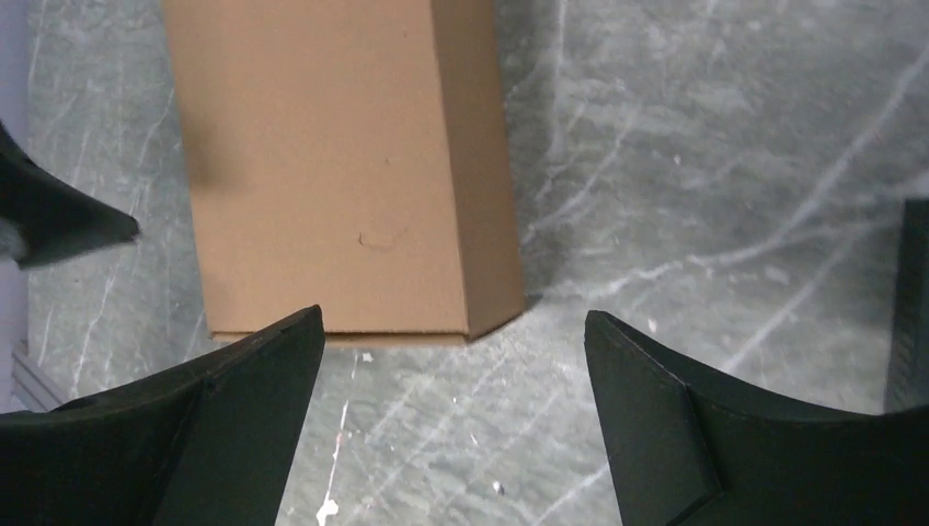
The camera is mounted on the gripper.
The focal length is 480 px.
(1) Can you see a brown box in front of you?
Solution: Yes, a brown box
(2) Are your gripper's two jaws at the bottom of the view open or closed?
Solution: Open
(3) How much lateral travel brings the tool tip in line with the express box at (340, 164) (millimeters)?
Solution: I'd say 56 mm left.
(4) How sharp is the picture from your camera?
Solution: Somewhat soft and blurry
